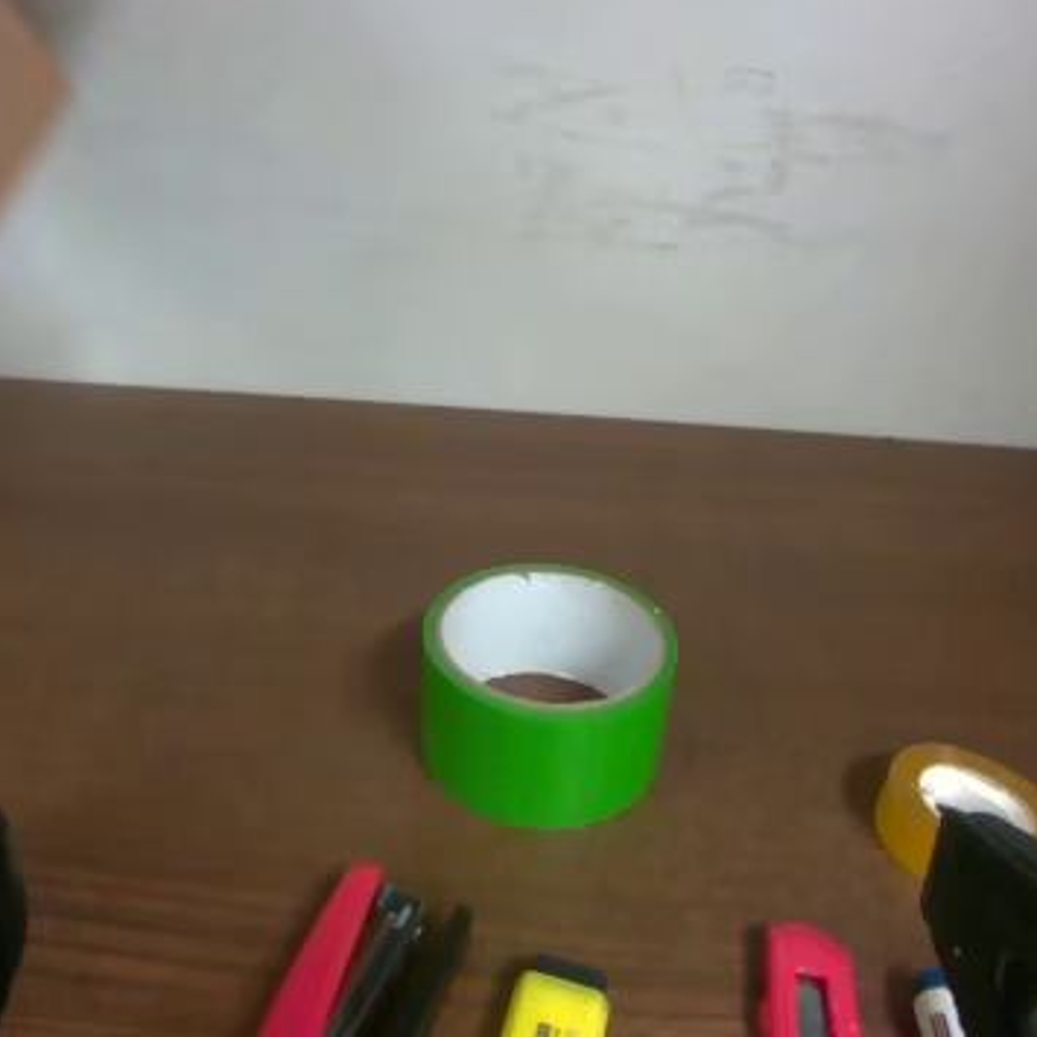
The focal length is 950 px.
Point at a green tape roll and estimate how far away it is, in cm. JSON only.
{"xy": [544, 763], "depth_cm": 30.3}
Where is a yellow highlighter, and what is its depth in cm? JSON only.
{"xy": [559, 980], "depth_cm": 25.6}
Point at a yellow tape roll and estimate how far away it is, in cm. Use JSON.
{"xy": [942, 775], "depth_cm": 32.5}
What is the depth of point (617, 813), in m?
0.326
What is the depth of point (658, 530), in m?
0.505
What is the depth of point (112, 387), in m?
0.632
